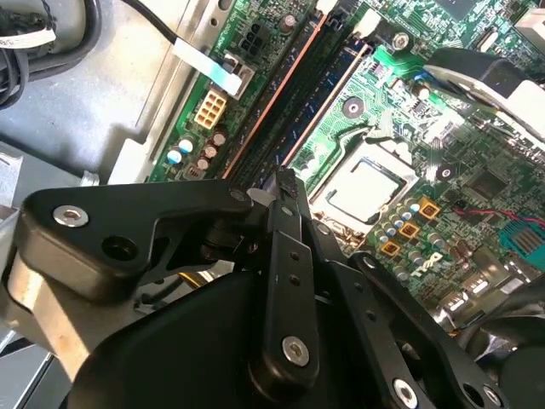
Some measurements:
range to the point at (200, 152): 196 mm
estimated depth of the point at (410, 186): 209 mm
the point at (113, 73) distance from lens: 193 mm
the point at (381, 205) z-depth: 217 mm
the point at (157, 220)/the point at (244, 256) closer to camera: the point at (157, 220)
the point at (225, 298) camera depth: 76 mm
